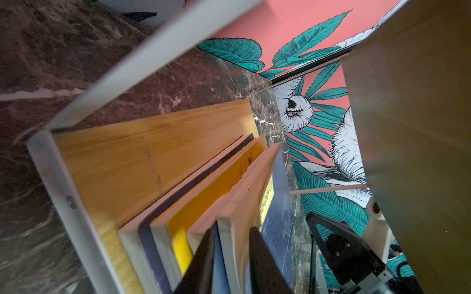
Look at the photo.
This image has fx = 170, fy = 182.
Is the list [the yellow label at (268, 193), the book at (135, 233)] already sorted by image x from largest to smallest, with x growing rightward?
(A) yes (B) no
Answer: A
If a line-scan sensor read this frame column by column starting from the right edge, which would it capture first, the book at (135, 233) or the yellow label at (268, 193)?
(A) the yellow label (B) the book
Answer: A
